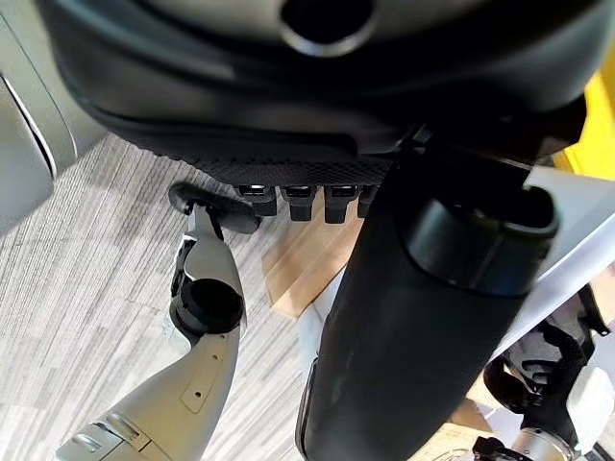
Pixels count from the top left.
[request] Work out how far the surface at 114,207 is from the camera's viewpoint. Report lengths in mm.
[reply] 600mm
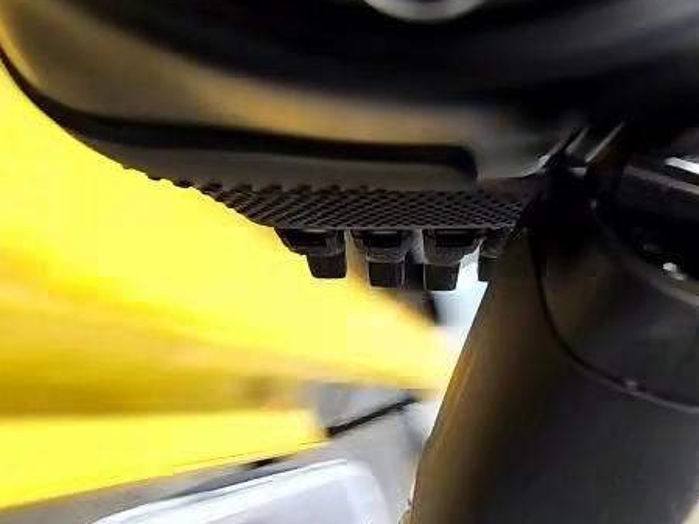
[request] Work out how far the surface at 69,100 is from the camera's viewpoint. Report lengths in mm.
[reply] 57mm
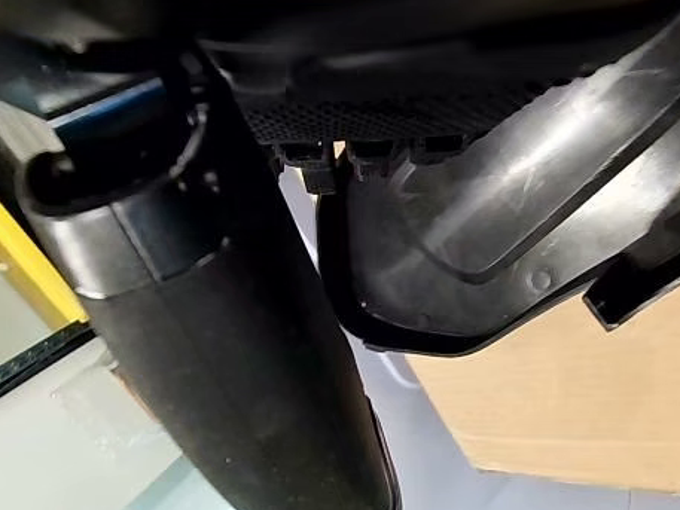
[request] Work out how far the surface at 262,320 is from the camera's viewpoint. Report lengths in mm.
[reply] 60mm
